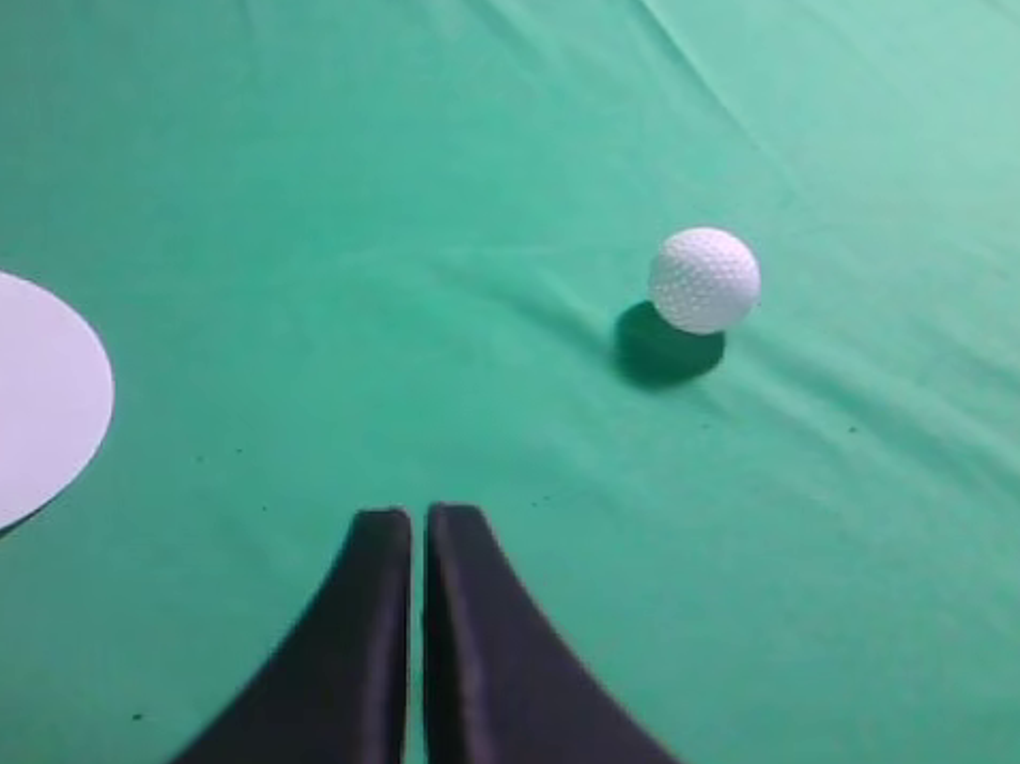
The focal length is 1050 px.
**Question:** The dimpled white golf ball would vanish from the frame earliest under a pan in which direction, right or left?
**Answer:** Left.

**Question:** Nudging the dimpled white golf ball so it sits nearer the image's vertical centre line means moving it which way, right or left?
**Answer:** Left.

